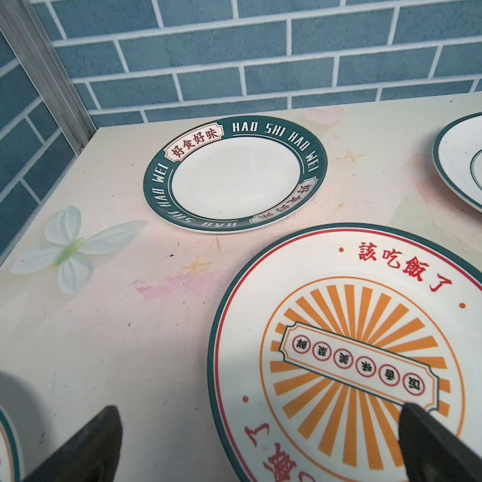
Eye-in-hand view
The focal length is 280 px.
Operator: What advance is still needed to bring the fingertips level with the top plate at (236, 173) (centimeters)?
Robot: 24 cm
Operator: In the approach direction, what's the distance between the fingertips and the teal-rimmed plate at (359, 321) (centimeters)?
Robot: 8 cm
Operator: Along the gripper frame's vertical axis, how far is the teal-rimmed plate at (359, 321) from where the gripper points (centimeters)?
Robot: down: 3 cm
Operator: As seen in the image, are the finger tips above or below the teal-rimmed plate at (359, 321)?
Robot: below
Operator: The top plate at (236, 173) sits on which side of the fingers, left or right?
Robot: left
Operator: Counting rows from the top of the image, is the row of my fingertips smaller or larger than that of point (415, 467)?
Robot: smaller
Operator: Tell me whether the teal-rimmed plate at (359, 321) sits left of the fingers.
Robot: no
